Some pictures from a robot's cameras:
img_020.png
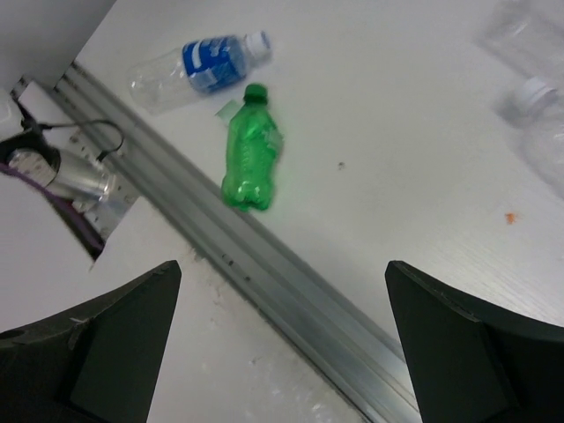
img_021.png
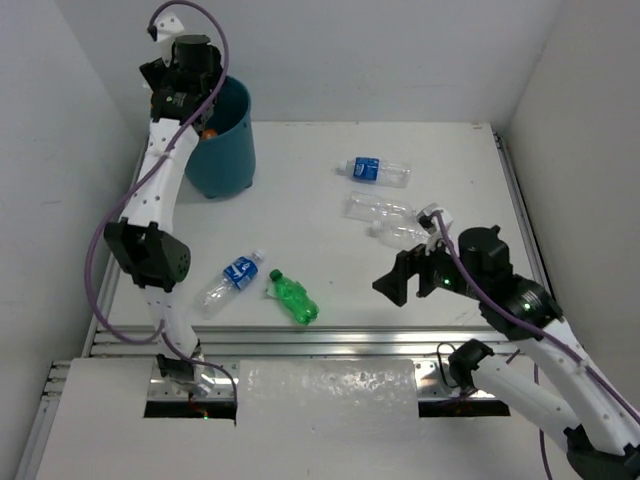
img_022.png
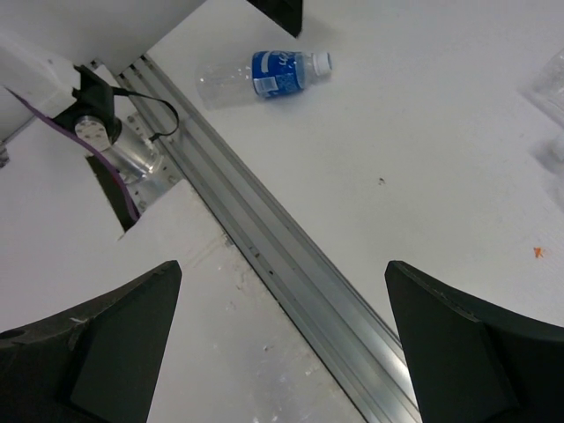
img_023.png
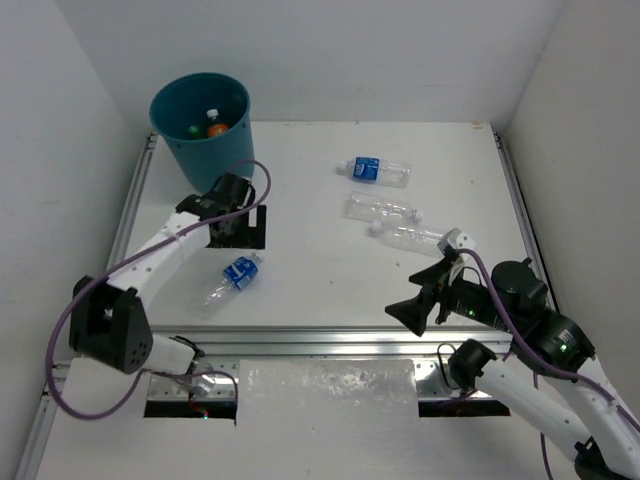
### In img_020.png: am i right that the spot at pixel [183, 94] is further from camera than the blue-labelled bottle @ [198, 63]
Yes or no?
yes

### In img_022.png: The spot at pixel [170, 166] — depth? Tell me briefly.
That's 21.6 in.

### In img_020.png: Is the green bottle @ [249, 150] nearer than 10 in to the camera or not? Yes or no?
no

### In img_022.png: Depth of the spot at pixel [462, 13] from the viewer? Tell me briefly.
Close to 19.3 in.

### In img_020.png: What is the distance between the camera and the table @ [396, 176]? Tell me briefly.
Around 15.0 in.

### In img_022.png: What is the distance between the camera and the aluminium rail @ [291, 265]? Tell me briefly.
Its depth is about 17.0 in.

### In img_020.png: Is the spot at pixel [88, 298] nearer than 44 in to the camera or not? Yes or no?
yes

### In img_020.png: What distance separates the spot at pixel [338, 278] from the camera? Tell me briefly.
About 15.0 in from the camera.

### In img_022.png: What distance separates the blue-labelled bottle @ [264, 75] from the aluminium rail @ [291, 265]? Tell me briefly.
About 10.7 in, straight-line.

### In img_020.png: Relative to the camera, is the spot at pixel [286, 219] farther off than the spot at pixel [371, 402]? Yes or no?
yes

